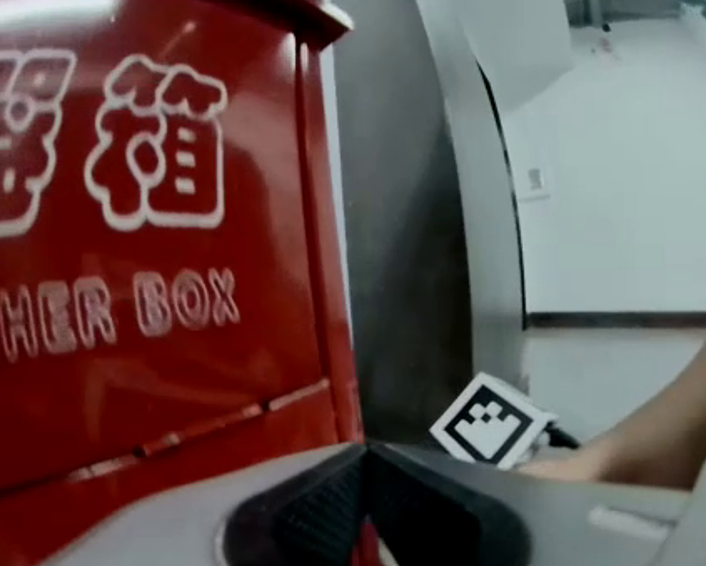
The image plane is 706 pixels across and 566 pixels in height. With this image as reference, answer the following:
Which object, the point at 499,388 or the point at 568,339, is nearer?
the point at 499,388

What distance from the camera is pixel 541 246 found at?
2.445m

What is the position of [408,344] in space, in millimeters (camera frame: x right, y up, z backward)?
(82, -90, -358)

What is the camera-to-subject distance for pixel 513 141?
98.13 inches

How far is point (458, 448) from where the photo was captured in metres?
0.168

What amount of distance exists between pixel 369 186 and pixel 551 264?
9.600ft

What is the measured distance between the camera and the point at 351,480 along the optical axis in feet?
0.272

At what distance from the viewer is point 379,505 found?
82 mm

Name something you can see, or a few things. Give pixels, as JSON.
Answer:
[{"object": "forearm", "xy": [696, 396]}, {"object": "box", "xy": [62, 229]}]

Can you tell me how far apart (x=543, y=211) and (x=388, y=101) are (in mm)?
2909

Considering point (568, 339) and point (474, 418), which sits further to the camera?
point (568, 339)

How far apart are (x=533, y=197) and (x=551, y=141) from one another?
685mm

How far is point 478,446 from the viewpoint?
0.160 meters

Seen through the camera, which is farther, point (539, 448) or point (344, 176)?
point (344, 176)

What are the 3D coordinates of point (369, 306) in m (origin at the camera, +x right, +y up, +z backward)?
(0.027, -0.038, -0.405)

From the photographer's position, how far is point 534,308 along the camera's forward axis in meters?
2.537

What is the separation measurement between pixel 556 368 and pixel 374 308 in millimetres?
2412

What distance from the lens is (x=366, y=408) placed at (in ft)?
1.332
